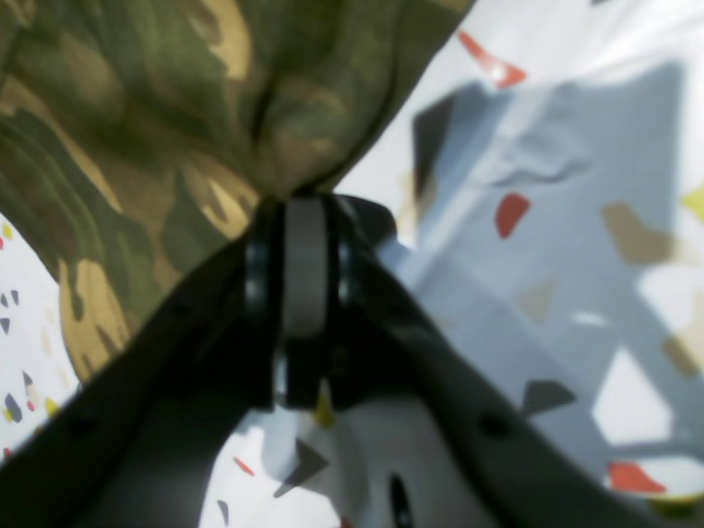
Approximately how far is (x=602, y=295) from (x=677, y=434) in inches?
1.00

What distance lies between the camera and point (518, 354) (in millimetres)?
97

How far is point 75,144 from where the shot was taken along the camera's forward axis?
0.479 ft

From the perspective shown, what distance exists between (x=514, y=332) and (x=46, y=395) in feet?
0.624

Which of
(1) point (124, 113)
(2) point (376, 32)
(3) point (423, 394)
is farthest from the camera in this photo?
(1) point (124, 113)

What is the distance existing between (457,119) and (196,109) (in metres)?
0.062

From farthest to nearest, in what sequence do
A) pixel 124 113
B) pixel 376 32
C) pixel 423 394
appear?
pixel 124 113 → pixel 376 32 → pixel 423 394

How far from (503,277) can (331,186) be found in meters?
0.038

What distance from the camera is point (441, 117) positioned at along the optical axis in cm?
9.4

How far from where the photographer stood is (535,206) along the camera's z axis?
0.090m

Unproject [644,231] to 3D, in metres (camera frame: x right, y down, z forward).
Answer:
(0.045, -0.005, 0.084)

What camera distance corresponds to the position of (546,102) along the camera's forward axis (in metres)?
0.085

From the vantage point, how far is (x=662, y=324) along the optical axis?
0.279ft

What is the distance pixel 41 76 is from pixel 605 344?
0.161 m

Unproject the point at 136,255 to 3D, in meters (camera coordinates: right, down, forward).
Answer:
(-0.065, -0.003, 0.145)

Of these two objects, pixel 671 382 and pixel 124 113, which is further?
pixel 124 113

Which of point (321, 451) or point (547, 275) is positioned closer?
point (547, 275)

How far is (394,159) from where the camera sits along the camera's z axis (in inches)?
3.95

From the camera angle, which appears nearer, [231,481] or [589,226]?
[589,226]

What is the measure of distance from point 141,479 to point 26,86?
0.466 feet

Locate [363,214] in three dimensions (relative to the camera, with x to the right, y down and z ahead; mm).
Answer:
(2, -10, 102)

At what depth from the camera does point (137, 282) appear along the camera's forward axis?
14.7 cm

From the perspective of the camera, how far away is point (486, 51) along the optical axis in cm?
8.7
